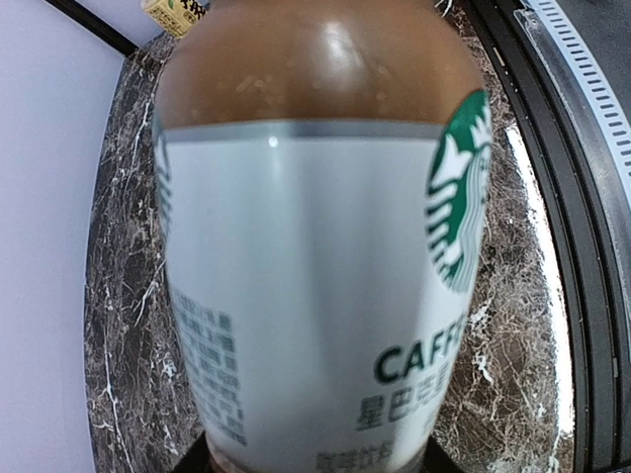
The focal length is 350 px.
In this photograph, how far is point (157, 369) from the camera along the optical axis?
41.8 centimetres

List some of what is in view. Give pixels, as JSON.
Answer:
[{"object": "yellow-labelled bottle", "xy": [174, 6]}]

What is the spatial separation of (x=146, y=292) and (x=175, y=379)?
0.444 feet

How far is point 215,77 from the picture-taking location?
4.2 centimetres

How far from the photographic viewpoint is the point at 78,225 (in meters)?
0.575

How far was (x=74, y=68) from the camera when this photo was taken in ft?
1.948

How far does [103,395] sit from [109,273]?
8.22 inches

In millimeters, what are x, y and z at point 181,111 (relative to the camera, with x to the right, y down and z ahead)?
(-19, -18, 45)

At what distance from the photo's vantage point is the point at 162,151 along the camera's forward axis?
49mm

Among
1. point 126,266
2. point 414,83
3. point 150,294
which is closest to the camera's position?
point 414,83

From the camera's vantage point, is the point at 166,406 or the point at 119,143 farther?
the point at 119,143

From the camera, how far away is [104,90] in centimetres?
67.1

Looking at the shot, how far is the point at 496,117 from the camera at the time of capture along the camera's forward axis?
0.308 meters

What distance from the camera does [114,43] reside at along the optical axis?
27.55 inches

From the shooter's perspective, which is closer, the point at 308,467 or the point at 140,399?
the point at 308,467

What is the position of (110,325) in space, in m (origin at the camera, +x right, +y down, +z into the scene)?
(-0.330, 0.145, 0.480)

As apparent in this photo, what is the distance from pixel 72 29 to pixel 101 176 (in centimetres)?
40.8

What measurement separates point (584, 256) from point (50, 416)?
786mm
